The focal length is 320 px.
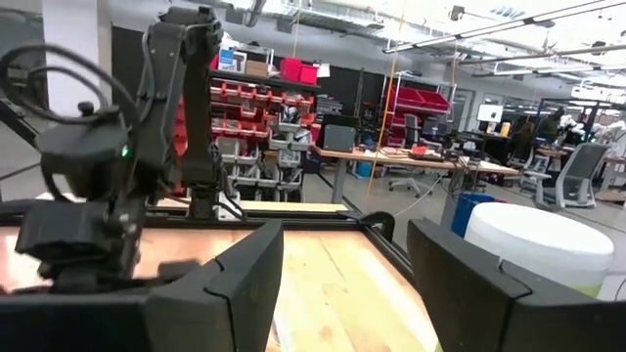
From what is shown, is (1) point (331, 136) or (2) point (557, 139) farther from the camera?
(2) point (557, 139)

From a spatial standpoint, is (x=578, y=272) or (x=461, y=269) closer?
(x=461, y=269)

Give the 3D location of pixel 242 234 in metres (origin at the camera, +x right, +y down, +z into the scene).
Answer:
(-0.152, 0.119, 0.660)

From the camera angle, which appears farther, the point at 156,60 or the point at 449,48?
the point at 449,48

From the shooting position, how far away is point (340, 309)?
459mm

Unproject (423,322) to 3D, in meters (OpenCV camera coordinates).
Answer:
(0.158, 0.211, 0.457)

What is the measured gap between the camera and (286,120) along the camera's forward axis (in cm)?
223.3

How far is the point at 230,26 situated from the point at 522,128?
15.892 ft

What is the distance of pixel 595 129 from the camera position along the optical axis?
15.469 feet

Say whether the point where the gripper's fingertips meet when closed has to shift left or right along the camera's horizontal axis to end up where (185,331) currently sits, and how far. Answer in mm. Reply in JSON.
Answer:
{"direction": "left", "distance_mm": 28}

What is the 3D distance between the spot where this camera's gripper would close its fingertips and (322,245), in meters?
0.557

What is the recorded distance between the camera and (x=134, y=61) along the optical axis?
409.2 cm

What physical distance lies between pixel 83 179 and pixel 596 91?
6.562 m

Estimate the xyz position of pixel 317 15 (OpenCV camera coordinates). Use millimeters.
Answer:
(43, -2521, 4880)

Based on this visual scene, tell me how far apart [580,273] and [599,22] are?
5.825m

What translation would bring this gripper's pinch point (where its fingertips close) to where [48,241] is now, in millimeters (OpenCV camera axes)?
(-203, 28, 117)

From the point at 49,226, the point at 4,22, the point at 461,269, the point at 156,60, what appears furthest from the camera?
the point at 4,22

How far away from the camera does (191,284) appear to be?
0.204 ft

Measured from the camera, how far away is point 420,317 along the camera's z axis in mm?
466

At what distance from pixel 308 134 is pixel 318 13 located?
129.60 inches

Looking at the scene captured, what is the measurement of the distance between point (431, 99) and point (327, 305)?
497.9 centimetres

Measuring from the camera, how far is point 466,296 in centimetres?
7.2

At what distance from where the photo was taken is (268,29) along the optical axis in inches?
198.48

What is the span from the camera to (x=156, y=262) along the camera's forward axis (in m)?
0.515

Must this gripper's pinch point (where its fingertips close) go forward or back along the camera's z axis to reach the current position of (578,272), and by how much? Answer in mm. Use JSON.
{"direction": "forward", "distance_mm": 125}

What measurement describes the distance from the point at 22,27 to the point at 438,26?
6.047 m

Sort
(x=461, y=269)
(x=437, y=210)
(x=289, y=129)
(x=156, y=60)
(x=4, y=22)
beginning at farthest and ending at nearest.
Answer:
1. (x=4, y=22)
2. (x=437, y=210)
3. (x=289, y=129)
4. (x=156, y=60)
5. (x=461, y=269)
